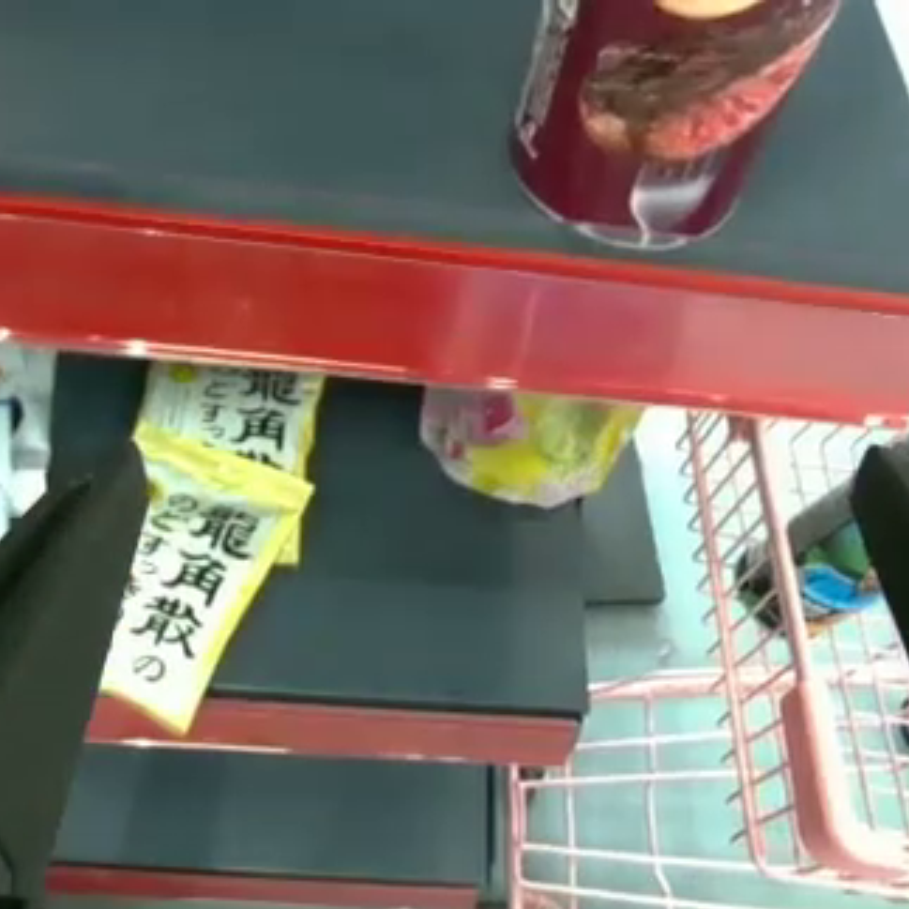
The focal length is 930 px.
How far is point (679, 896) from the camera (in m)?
1.044
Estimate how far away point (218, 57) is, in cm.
26.6
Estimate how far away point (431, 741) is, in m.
0.624
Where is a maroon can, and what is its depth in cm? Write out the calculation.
Position in the image: (671, 102)
Edge pixels: (513, 125), (772, 125)
Size in the image = 772 - 513 = 259 px
Physical size ≈ 6.3 cm
Distance from the camera = focal length × physical size / size in the image = 930 × 6.3 / 259 = 22.6 cm
